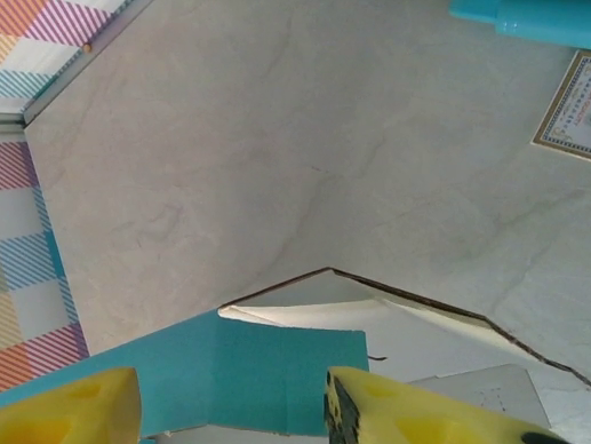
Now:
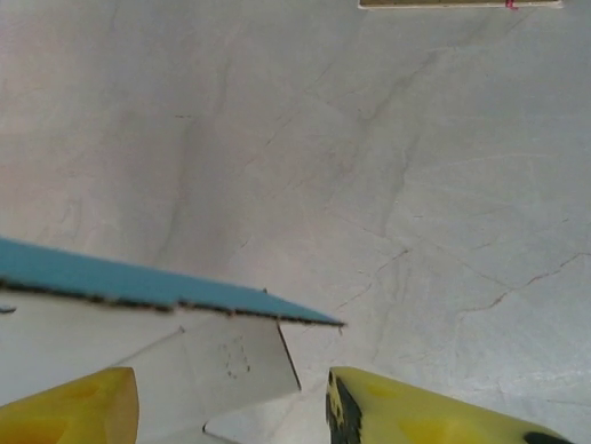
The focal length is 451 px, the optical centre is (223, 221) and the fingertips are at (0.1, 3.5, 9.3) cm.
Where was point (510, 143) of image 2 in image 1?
out of view
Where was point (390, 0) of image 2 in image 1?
[561, 147]
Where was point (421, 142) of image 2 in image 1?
[548, 253]
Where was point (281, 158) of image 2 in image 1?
[411, 230]
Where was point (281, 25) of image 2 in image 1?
[445, 128]
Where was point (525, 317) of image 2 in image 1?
out of view
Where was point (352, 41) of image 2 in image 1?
[509, 161]
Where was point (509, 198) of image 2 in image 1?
out of view
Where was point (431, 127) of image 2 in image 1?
[561, 245]
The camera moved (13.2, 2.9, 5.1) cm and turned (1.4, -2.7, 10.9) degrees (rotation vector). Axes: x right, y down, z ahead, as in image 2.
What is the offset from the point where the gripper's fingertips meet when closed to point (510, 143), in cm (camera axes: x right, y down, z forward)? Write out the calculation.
Same point in image 1: out of view, so can't triangulate
Depth ≈ 22.1 cm
Right of the camera ≈ 14.3 cm
Down from the camera ≈ -3.9 cm
From the fingertips = (right, down, depth) - fingertips = (14.3, -3.9, 22.1) - (0.1, 3.5, 9.3) = (14.2, -7.4, 12.8) cm
Is that point where the fingertips would close? no
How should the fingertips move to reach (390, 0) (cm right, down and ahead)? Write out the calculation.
Same point in image 1: (561, 147)
Lens distortion: small
With the camera's turn undone = (561, 147) rotated by (-1.4, 2.7, -10.9) degrees = (573, 89)
Shift in x = 573 - 390 = 183 px
Pixels from centre = 573 - 223 = 350 px
Depth = (focal length * move right - pixels from centre * move ahead) / shift = (451 * 13.2 - 350 * 5.1) / 183 = (5953.2 - 1785) / 183 = 4168.2 / 183 = 22.8 cm
Right of the camera = (x - centre x) * depth / focal length = (390 - 223) * 22.8 / 451 = 8.4 cm
Down from the camera = (y - centre y) * depth / focal length = (0 - 221) * 22.8 / 451 = -11.2 cm
From the fingertips = (right, down, depth) - fingertips = (8.4, -11.2, 22.8) - (0.1, 3.5, 9.3) = (8.3, -14.7, 13.5) cm
Is that point where the fingertips would close? no
